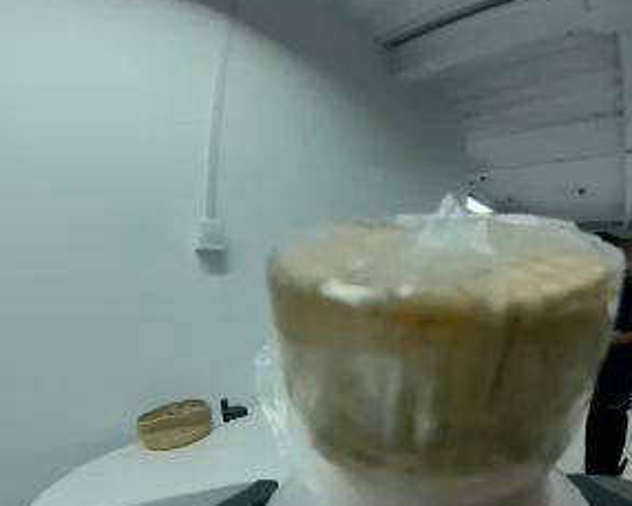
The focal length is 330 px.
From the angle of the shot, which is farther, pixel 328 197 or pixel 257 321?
pixel 328 197

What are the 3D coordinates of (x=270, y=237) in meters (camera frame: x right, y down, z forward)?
(-0.169, -0.059, 1.307)

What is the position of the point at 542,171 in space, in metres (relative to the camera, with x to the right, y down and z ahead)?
(2.617, -1.111, 3.424)

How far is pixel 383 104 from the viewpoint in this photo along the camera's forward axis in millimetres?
1850

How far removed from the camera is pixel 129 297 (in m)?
0.968

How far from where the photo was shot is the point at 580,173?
3250 millimetres

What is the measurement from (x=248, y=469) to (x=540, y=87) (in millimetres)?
2807

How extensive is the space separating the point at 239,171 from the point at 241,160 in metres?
0.044

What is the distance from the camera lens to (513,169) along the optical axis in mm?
3485

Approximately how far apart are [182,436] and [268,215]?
31.49 inches

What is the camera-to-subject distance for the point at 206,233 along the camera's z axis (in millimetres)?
1099

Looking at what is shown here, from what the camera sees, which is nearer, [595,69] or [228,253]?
[228,253]

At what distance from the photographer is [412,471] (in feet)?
0.174

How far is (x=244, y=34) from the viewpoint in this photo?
128.8 centimetres

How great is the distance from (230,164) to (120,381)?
2.528ft

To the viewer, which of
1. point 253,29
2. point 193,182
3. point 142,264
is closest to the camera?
point 142,264

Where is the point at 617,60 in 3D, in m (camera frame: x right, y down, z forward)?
(1.756, -1.366, 1.481)

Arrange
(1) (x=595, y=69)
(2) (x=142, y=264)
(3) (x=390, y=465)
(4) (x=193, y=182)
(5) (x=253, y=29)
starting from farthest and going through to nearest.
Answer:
(1) (x=595, y=69)
(5) (x=253, y=29)
(4) (x=193, y=182)
(2) (x=142, y=264)
(3) (x=390, y=465)

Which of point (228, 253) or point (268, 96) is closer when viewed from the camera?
point (228, 253)

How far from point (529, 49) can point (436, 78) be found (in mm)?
668

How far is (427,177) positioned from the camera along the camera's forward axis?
2.101m

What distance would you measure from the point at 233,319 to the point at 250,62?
3.160ft

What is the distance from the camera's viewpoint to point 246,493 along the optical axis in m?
0.085
